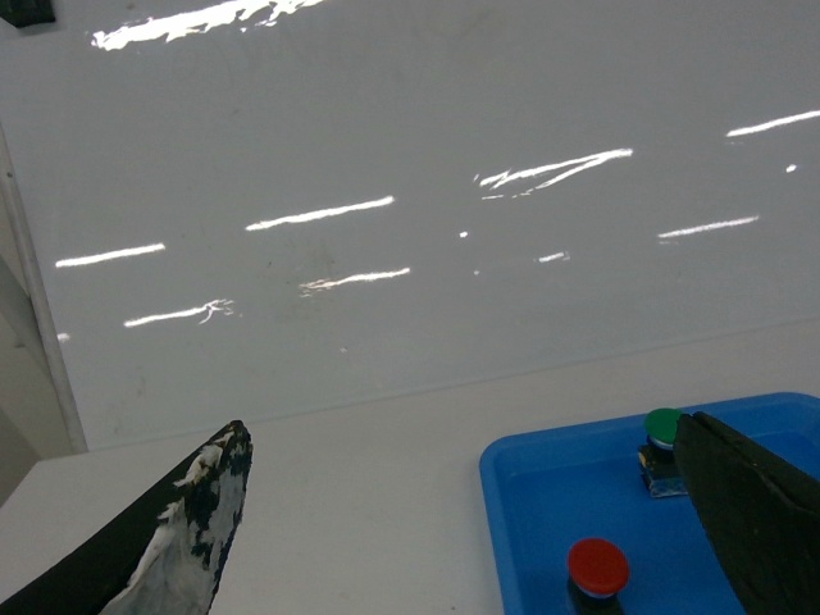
finger alignment to the red button located at x=600, y=565: 4.2 in to the right / 9.4 in down
forward gap from the jaw tips along the approach axis to the red button located at x=600, y=565: 5.0 in
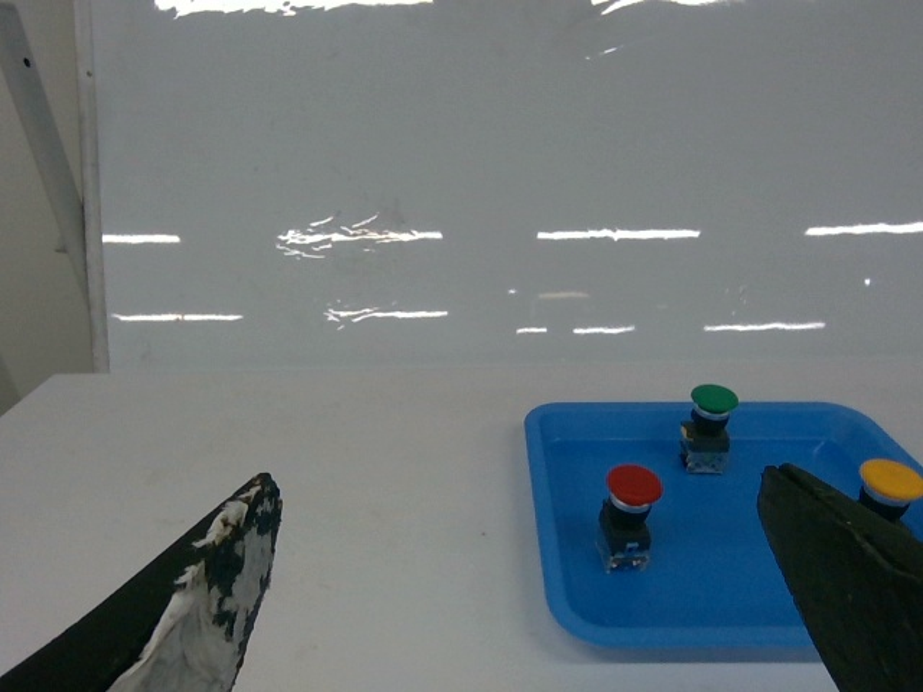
finger alignment to the red button located at x=633, y=498: 3.9 in to the right / 8.3 in down
forward gap from the jaw tips along the approach axis to the red button located at x=633, y=498: 8.2 in
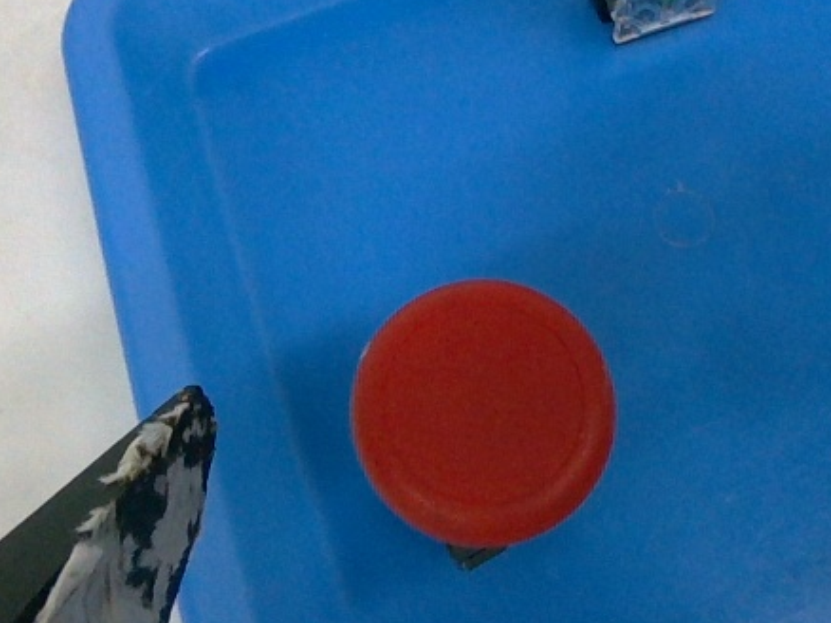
finger alignment to the red button: 0.3 in to the left / 0.3 in down
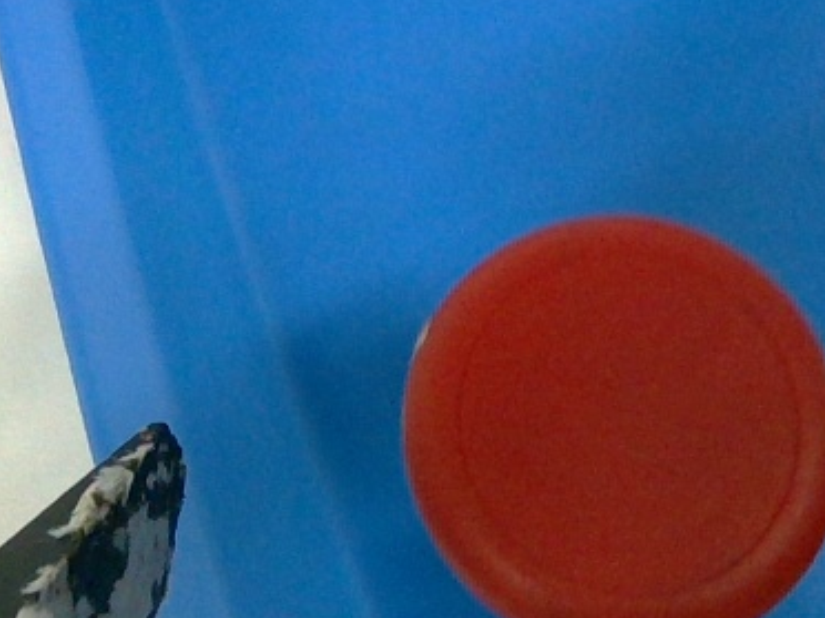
finger alignment to the red cap: 0.1 in to the right / 0.6 in up
